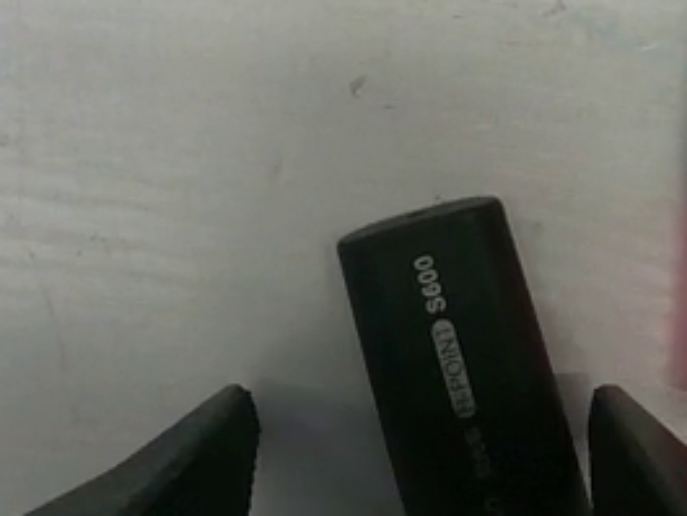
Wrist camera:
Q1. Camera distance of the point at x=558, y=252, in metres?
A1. 0.15

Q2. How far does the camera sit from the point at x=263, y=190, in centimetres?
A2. 15

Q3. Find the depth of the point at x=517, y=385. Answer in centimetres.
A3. 14

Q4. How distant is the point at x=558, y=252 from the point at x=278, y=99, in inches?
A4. 2

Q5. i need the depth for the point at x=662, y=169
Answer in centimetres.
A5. 14

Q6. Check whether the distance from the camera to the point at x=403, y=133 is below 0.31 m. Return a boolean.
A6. True

